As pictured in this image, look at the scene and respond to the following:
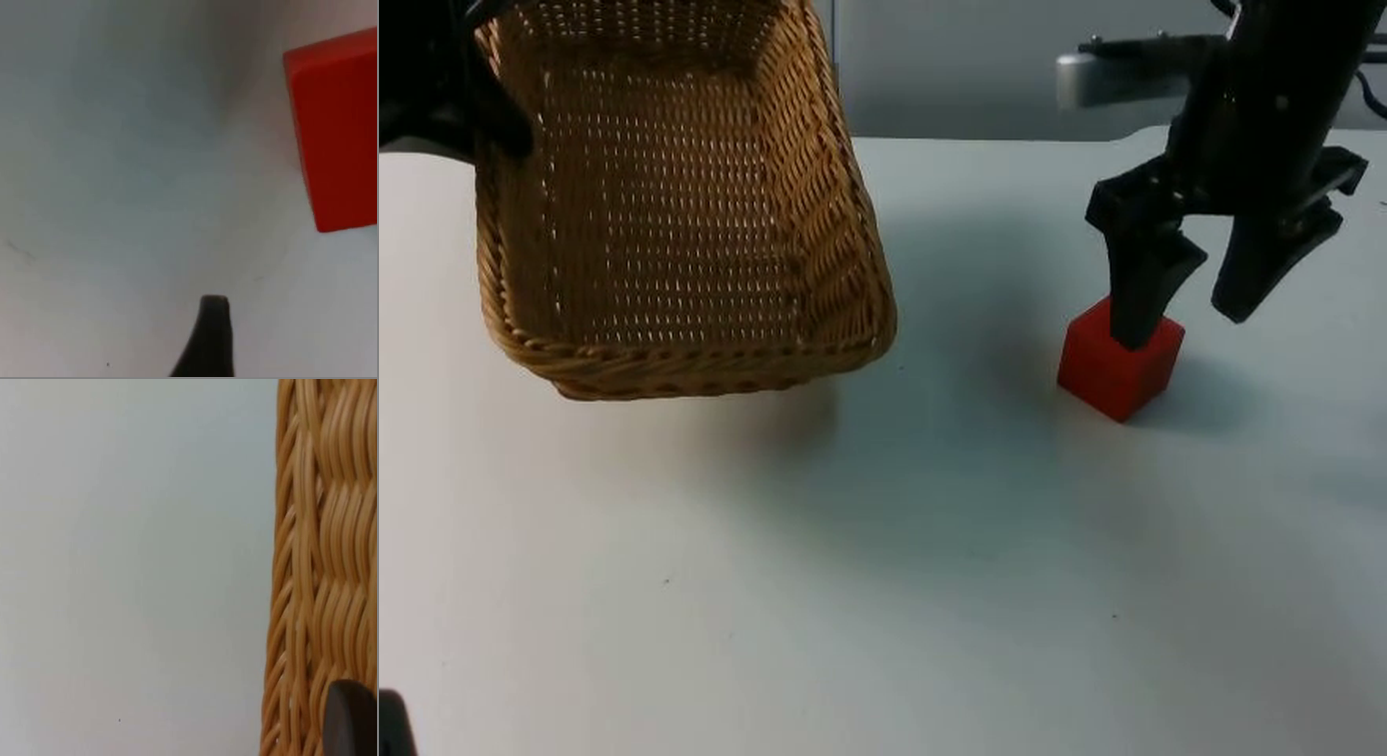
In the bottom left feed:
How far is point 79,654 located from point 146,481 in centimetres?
10.0

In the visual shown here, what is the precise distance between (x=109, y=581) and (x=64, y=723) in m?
0.072

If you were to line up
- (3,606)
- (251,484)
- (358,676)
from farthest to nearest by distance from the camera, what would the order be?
(251,484)
(3,606)
(358,676)

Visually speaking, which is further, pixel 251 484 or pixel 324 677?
pixel 251 484

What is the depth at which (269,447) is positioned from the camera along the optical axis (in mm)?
308

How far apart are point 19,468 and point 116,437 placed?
0.176 ft

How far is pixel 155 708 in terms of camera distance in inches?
9.92

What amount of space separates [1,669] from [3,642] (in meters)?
0.012

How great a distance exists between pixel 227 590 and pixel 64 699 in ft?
0.349

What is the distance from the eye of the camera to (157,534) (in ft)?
0.874

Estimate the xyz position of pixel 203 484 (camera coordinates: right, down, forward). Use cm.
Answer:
(0.9, -4.9, 28.4)

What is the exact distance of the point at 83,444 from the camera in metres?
0.256

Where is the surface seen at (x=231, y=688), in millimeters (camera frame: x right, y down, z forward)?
(24, 69, 272)

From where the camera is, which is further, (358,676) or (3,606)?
(3,606)

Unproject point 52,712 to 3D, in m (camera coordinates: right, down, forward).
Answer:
(-0.064, 0.068, 0.230)

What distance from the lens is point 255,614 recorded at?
286mm

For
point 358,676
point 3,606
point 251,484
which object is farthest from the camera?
point 251,484

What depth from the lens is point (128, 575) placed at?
256 millimetres

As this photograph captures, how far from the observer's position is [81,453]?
25.5cm

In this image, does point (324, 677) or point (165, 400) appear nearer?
point (324, 677)

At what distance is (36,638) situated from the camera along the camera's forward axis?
0.761ft

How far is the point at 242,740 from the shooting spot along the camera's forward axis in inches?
10.64

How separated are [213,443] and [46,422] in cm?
9.6
